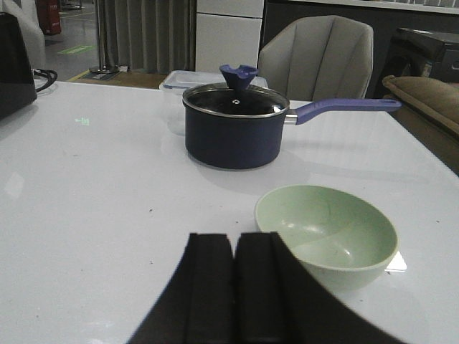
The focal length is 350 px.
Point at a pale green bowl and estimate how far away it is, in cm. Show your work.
Location: (340, 236)
Endpoints: (281, 187), (380, 274)
Size in pixels = √((380 − 281)² + (274 − 187)²) = 132 px
Actual size ≈ 13.8 cm
Distance from the camera = focal length × actual size / size in pixels = 350 × 13.8 / 132 = 36.6 cm
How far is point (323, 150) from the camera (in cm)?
64.5
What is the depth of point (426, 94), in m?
1.402
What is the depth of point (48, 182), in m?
0.482
